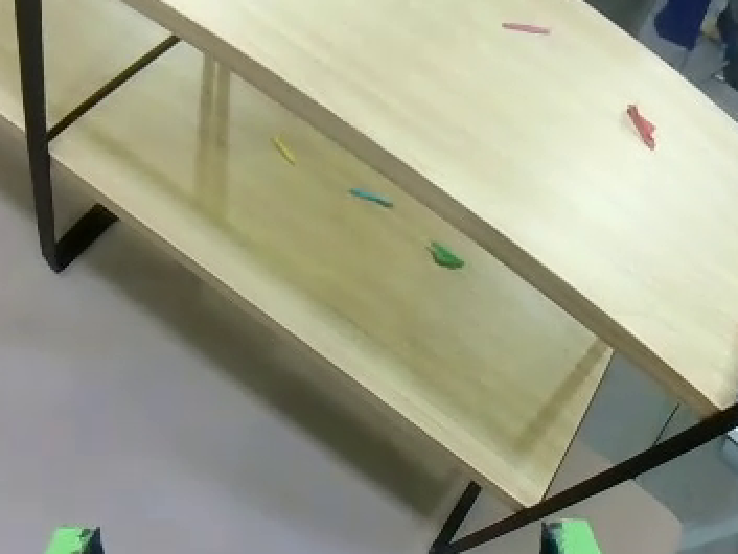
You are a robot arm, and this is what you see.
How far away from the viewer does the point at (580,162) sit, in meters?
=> 0.345
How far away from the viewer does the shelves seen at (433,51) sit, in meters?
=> 0.351
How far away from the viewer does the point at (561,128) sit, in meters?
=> 0.353
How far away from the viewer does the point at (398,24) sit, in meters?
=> 0.354
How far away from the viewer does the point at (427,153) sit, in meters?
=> 0.316
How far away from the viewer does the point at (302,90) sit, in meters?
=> 0.313
